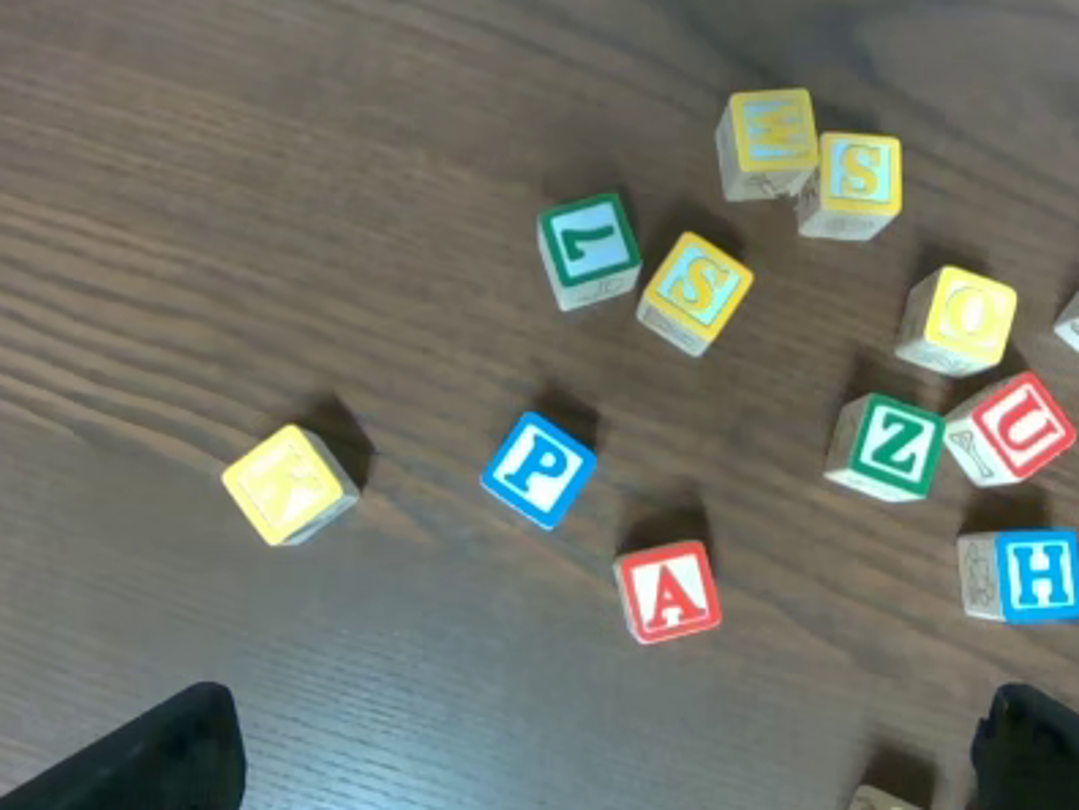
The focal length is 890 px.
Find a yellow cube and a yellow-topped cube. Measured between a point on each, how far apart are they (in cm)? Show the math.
Yellow cube: pixel (696, 290), depth ~ 31.5 cm
Yellow-topped cube: pixel (769, 148), depth ~ 32.3 cm
Difference across the image ~ 6.0 cm
Depth difference = 32.3 - 31.5 = 0.8 cm
Distance = sqrt(difference across the image**2 + depth difference**2) = sqrt(6.0**2 + 0.8**2) = 6.1 cm
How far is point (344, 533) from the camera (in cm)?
32.5
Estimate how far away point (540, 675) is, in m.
0.32
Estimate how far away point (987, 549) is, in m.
0.31
